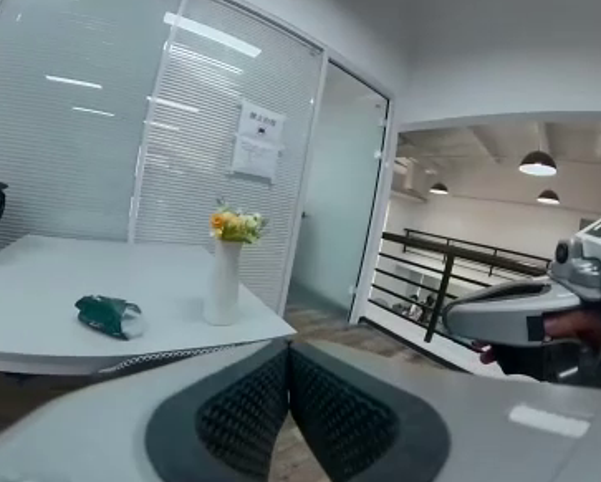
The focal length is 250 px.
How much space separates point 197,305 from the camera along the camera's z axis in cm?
74.2

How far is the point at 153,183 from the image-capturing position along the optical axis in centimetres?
124.0

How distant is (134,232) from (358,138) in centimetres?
200.2

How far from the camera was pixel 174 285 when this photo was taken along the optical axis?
0.838 meters

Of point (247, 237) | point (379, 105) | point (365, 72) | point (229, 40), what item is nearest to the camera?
point (247, 237)

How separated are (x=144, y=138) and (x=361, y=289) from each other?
2302 millimetres

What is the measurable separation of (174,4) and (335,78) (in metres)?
1.403

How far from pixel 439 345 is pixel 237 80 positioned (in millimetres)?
2662

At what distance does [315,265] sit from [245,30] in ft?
6.518

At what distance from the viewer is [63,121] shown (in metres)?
0.872

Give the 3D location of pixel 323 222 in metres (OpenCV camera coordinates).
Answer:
(0.207, -0.161, 2.205)

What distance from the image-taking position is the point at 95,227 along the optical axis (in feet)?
3.616

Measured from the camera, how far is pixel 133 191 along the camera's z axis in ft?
3.890

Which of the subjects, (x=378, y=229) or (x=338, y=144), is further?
(x=378, y=229)

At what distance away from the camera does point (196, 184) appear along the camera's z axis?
138.6cm

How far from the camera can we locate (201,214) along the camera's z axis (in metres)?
1.443

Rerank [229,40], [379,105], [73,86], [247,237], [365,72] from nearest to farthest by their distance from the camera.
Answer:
[247,237], [73,86], [229,40], [365,72], [379,105]

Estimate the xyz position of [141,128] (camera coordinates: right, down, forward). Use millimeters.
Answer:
(-871, -611, 1129)

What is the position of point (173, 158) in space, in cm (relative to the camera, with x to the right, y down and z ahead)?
(-73.2, -47.1, 127.5)

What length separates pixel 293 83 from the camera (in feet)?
5.289

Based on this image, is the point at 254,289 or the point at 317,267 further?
the point at 317,267

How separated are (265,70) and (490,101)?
1847 mm

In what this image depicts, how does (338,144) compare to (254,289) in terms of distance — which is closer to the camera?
(254,289)
